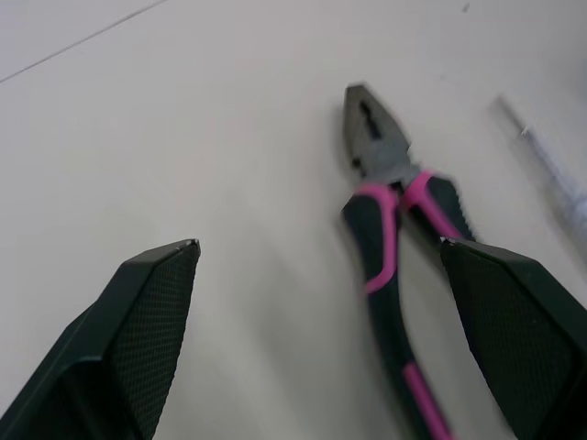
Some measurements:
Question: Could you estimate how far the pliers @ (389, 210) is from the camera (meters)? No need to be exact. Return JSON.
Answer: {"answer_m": 0.15}

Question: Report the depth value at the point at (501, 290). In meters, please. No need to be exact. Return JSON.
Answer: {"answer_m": 0.07}

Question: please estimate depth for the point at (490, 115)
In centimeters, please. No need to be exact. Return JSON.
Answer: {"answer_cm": 20}

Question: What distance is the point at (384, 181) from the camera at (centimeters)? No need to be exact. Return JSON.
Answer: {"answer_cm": 16}

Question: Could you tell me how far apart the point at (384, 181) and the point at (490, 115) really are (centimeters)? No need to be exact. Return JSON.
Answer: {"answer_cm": 9}

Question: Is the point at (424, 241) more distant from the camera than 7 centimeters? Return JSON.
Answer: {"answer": true}

